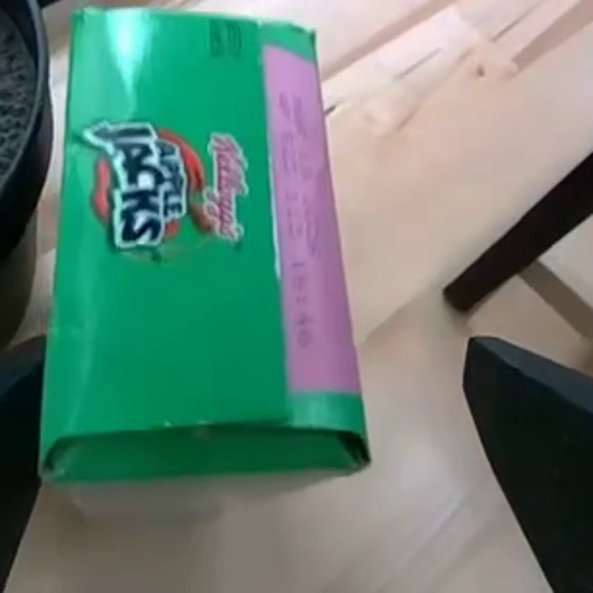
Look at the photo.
[request] Length of the green cereal box at (200, 378)?
[A] 38 millimeters [B] 66 millimeters [C] 112 millimeters
[reply] B
[request] Would you mind estimating how wide the green cereal box at (200, 378) is?
[A] 37 millimeters [B] 73 millimeters [C] 52 millimeters [D] 26 millimeters
[reply] A
[request] How far into the scene is the green cereal box at (200, 378), counting from the camera?
[A] 73 millimeters [B] 52 millimeters
[reply] A
